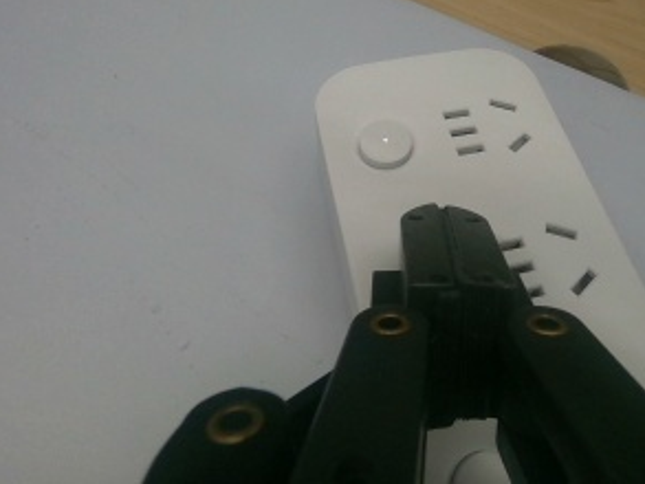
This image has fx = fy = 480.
Could you work out the distance between the round button located at (386, 144) and the white power strip located at (474, 177)? I need it in inches. A rough figure will do.
-> 1 inch
Would the round button make it through a 1 inch-wide passage?
(A) Yes
(B) No
-> A
